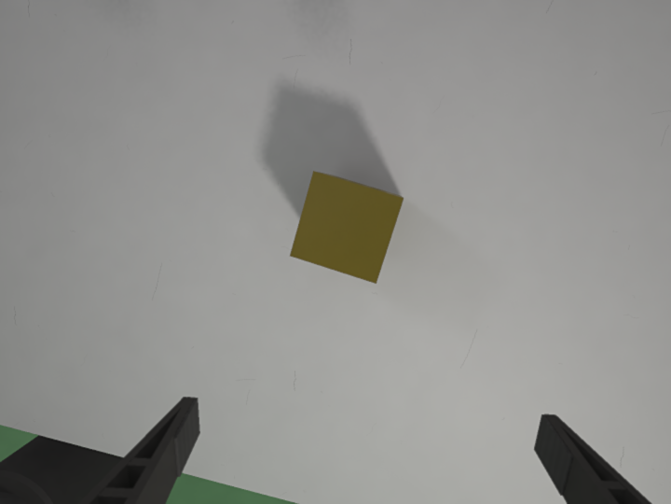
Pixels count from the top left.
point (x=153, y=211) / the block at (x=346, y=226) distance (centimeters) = 16.6
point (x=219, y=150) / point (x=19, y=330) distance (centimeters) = 22.5
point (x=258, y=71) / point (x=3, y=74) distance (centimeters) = 19.4
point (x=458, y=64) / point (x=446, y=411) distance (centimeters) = 23.5
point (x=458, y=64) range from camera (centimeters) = 26.6
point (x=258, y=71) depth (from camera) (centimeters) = 28.3
